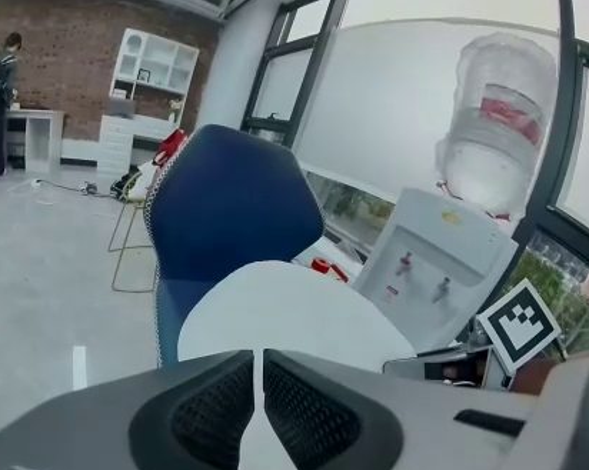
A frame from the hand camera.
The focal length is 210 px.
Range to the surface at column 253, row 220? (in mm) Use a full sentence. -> The surface at column 253, row 220 has a depth from the camera of 527 millimetres.
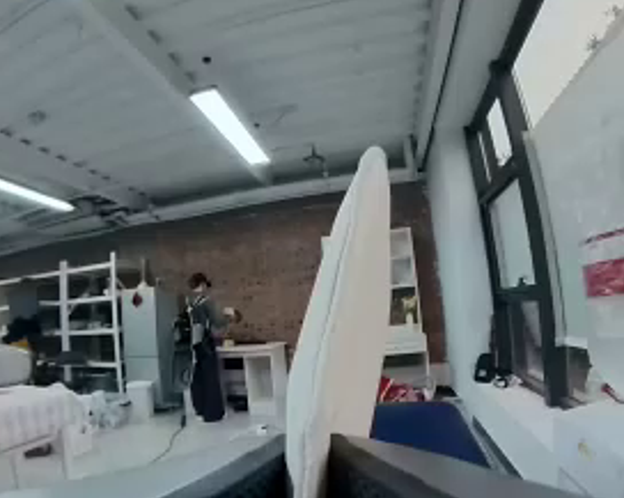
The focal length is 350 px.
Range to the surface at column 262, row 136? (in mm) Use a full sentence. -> The surface at column 262, row 136 has a depth from the camera of 3584 millimetres.
